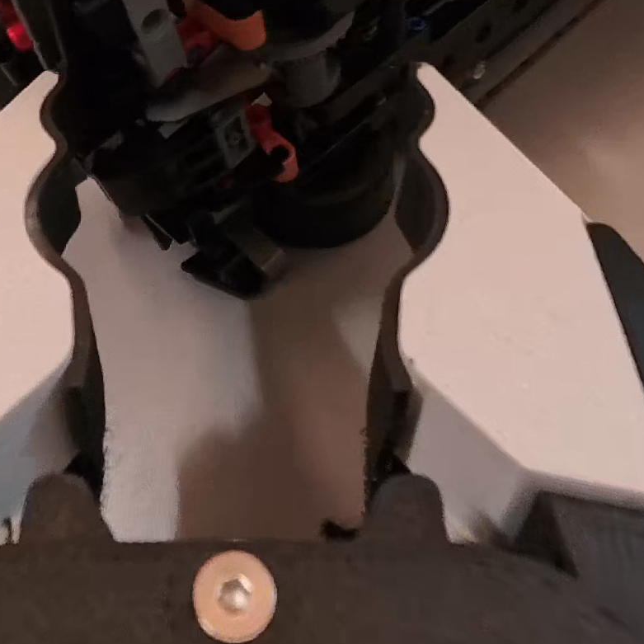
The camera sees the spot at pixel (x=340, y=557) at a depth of 0.059 m.
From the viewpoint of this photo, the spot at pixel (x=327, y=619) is 0.056 m away.
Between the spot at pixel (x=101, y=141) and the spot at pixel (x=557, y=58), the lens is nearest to the spot at pixel (x=101, y=141).
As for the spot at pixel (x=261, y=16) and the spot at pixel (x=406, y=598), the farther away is the spot at pixel (x=261, y=16).
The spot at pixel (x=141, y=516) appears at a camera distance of 0.177 m.
